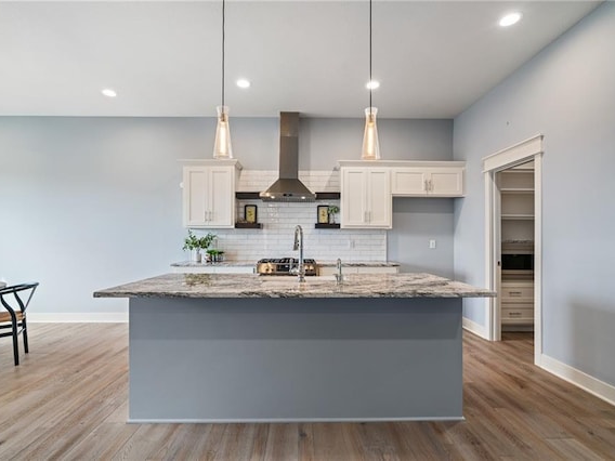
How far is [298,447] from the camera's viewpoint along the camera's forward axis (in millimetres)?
1908

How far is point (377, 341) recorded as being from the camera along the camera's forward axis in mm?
2189

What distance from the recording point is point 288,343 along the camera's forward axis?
2.19 metres

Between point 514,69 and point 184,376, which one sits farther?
point 514,69

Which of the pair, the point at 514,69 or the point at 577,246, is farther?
the point at 514,69

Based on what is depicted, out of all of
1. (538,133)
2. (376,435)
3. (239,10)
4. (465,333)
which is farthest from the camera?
(465,333)

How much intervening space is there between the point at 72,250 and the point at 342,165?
4.10 metres

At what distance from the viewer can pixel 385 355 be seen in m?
2.19

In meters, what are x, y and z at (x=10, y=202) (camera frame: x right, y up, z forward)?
(-4.31, 0.40, 4.77)

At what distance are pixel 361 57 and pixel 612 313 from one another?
2961 millimetres

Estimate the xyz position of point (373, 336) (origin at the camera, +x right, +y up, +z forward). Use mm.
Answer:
(433, -699, 2189)

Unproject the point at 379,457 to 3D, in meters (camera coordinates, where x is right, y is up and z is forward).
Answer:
(0.40, -1.25, 1.83)

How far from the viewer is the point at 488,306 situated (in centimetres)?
401

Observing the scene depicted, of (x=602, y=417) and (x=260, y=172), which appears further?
(x=260, y=172)

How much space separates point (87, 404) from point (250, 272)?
2200 millimetres

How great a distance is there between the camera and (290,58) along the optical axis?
10.7 feet

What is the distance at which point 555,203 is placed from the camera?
296cm

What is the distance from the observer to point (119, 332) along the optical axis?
13.9 ft

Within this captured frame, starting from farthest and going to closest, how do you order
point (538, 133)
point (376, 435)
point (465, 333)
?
point (465, 333) > point (538, 133) > point (376, 435)

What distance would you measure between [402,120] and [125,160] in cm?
414

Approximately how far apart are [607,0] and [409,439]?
3395 mm

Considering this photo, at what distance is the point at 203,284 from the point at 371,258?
3169 mm

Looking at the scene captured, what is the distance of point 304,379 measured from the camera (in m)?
2.19
